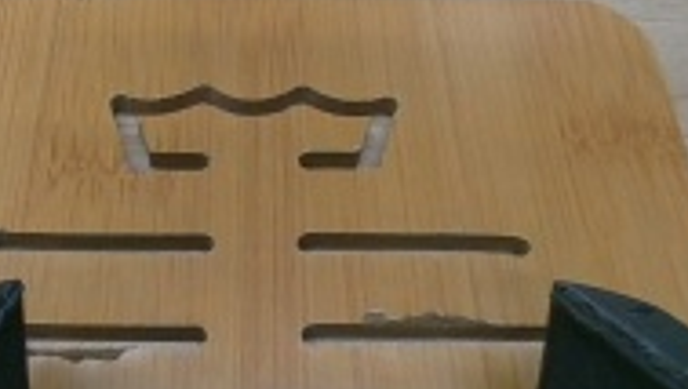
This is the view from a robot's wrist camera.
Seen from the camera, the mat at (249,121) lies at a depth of 5.2 in.
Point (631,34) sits 6.1 in from the camera.
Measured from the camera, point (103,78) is 5.2 in away.
